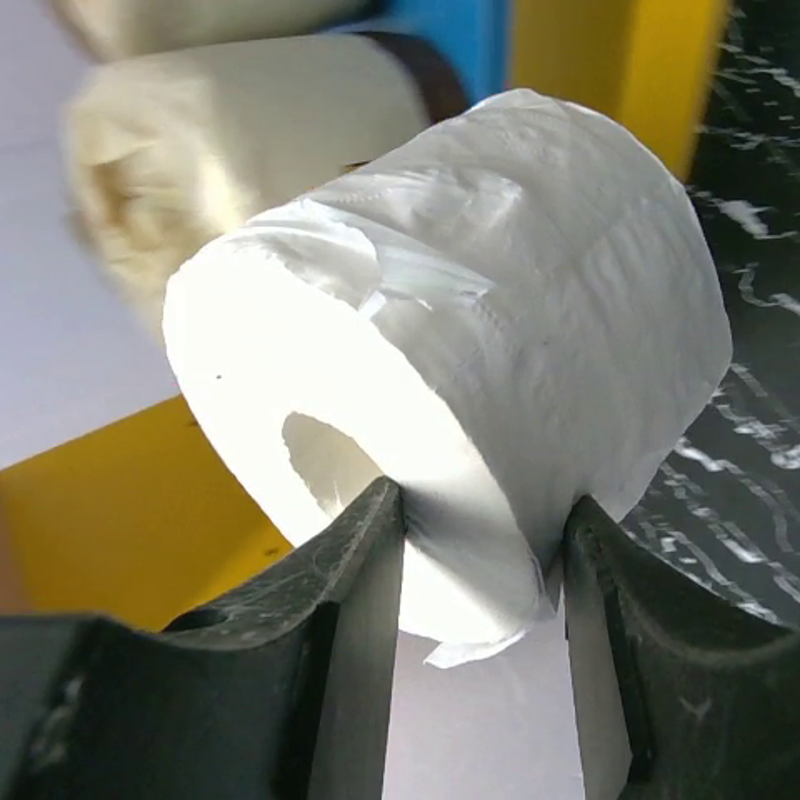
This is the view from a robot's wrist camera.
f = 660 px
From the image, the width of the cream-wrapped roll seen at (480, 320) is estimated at 0.14 meters.
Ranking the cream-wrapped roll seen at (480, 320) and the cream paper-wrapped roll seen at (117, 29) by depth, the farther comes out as the cream paper-wrapped roll.
